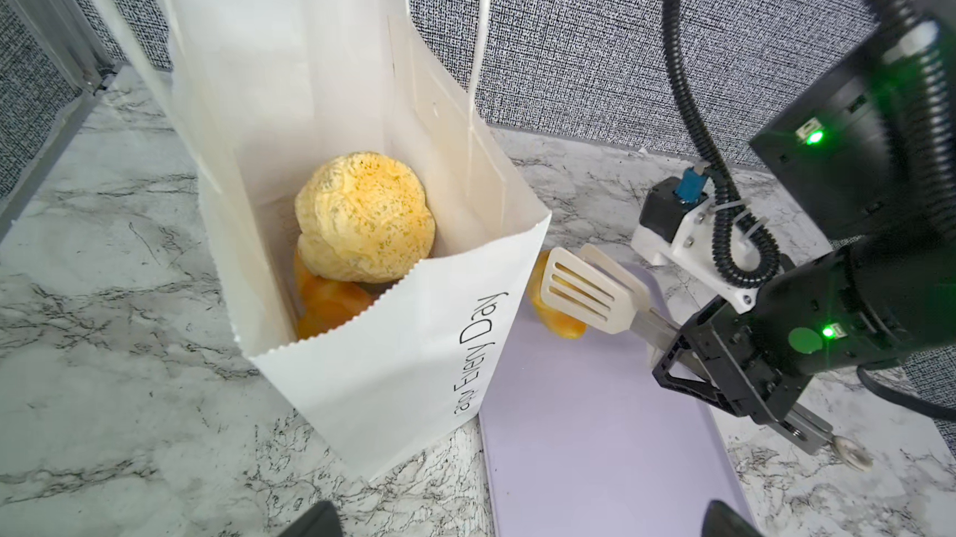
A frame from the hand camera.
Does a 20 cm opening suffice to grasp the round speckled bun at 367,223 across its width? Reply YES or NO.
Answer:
YES
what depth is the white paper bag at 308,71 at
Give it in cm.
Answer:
around 24.1 cm
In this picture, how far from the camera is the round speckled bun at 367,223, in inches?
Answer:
around 9.3 in
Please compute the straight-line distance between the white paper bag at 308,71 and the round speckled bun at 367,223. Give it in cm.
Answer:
around 10.3 cm
